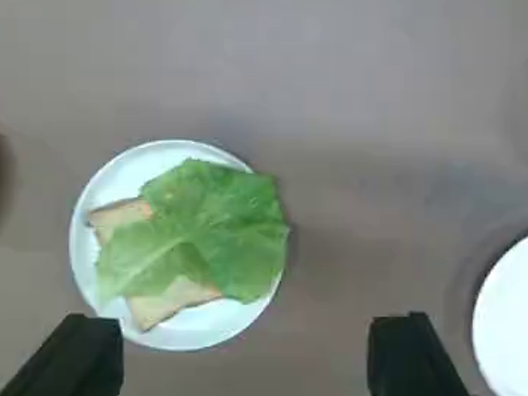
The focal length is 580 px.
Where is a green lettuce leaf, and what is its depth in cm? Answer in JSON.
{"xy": [216, 230], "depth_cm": 46.9}
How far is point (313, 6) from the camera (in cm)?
49.0
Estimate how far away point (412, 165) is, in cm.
50.1
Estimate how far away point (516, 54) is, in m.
0.488
